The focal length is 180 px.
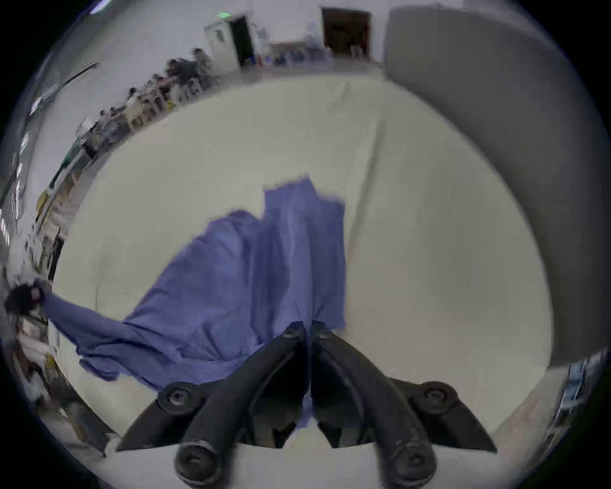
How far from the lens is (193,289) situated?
0.170 meters

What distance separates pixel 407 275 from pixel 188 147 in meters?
0.632

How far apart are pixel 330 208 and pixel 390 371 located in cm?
24.2

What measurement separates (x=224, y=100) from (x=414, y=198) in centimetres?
90.8

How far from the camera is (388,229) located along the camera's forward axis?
256 mm

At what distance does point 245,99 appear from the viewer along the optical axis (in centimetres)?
58.6

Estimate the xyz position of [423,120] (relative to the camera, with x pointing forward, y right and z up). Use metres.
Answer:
(0.438, 0.407, 0.429)

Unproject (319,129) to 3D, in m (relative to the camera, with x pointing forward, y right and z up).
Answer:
(0.391, 0.034, 0.286)

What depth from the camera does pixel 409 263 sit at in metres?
0.231

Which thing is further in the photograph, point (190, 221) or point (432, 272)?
point (190, 221)

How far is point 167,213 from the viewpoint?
0.303m

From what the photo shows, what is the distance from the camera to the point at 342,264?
23.6 cm

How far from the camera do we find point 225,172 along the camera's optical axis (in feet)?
1.110

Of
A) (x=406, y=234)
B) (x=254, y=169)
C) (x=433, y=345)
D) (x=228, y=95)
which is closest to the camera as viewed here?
(x=433, y=345)

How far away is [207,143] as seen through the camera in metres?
0.415

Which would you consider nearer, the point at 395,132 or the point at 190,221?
the point at 190,221

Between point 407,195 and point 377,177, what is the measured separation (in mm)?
65

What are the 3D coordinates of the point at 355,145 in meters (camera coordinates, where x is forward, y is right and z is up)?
(0.352, 0.110, 0.217)

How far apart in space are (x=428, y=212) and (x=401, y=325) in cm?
19.7

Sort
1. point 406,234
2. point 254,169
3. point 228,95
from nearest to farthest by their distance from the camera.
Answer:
point 406,234 < point 254,169 < point 228,95

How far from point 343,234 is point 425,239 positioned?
5.34 inches

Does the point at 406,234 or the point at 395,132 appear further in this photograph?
the point at 395,132

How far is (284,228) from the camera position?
0.260 metres
